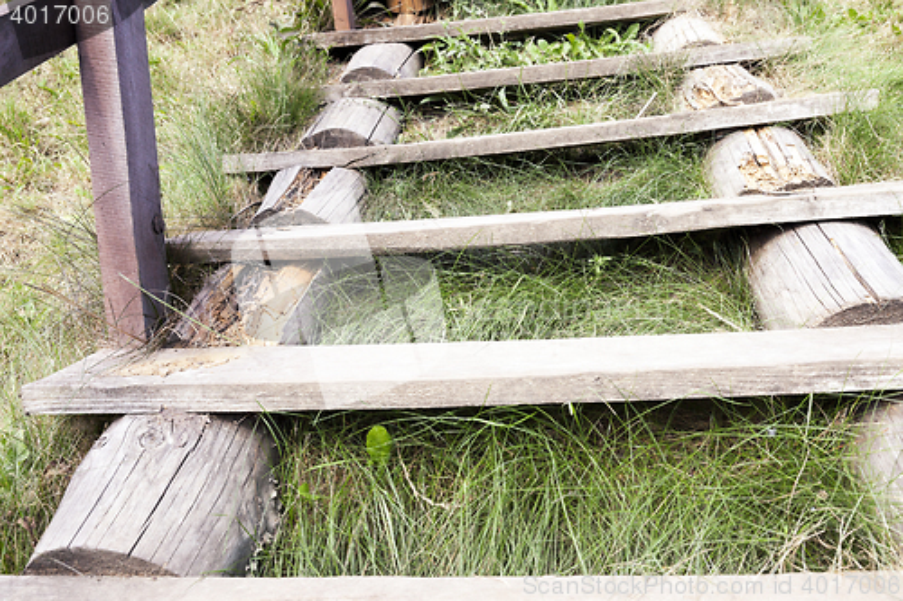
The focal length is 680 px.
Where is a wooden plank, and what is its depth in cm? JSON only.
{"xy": [558, 134], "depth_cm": 125.3}
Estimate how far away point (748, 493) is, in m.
0.768
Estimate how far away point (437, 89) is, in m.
1.443
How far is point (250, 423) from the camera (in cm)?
84.4
